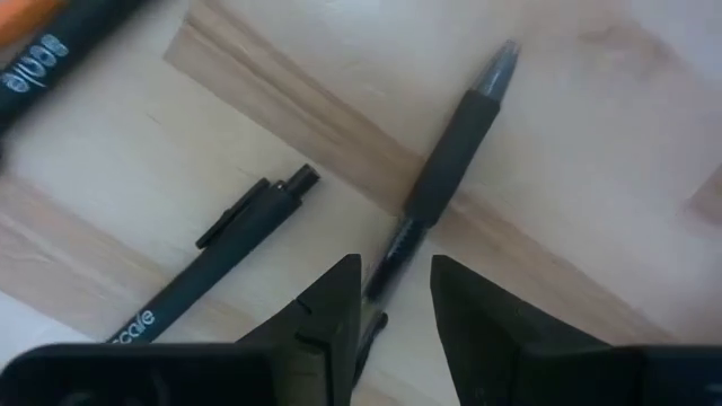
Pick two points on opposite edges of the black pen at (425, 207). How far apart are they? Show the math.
Actual span ≈ 1.1 cm
Opposite edges: (407, 198), (440, 215)
Span in the image = √((440 − 407)² + (215 − 198)²) = 37 px
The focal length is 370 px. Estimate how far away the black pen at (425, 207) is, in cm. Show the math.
Depth = focal length × actual span ÷ span in the image = 370 × 1.1 ÷ 37 = 11.0 cm
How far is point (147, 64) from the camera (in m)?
0.101
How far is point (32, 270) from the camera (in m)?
0.113
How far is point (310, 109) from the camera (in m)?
0.106
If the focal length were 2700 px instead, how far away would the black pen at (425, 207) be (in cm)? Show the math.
Depth = focal length × actual span ÷ span in the image = 2700 × 1.1 ÷ 37 = 80.3 cm
